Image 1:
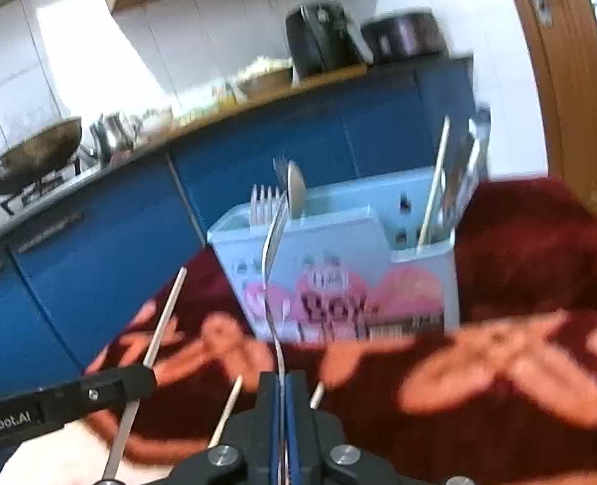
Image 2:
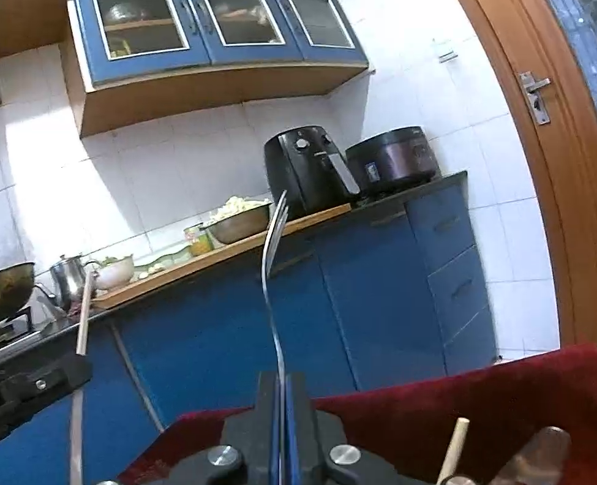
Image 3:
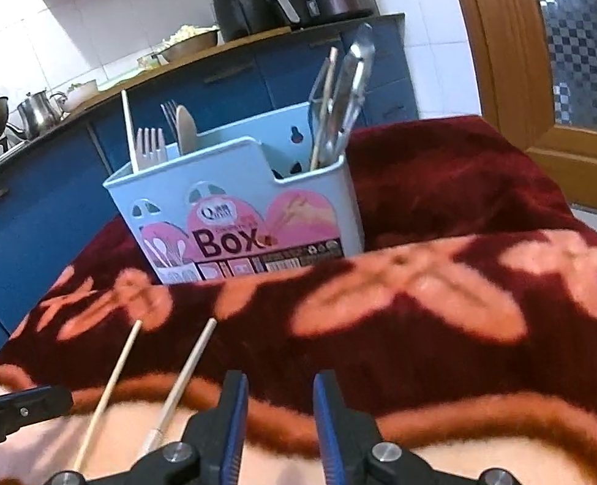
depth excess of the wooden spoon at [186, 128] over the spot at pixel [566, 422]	0.17 m
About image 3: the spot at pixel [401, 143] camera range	0.44 m
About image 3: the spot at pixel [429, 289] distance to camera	0.22 m
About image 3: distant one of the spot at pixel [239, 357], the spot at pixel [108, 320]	The spot at pixel [108, 320]
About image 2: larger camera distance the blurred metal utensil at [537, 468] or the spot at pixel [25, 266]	The spot at pixel [25, 266]
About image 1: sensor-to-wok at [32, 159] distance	0.68 m
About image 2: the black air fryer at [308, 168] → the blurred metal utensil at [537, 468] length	1.02 m
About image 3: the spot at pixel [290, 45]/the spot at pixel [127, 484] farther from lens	The spot at pixel [290, 45]
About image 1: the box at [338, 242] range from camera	0.26 m
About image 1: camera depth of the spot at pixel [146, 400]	0.29 m
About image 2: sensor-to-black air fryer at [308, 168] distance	1.13 m
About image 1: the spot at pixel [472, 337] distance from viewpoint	0.25 m
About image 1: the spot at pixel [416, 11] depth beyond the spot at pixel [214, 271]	0.67 m
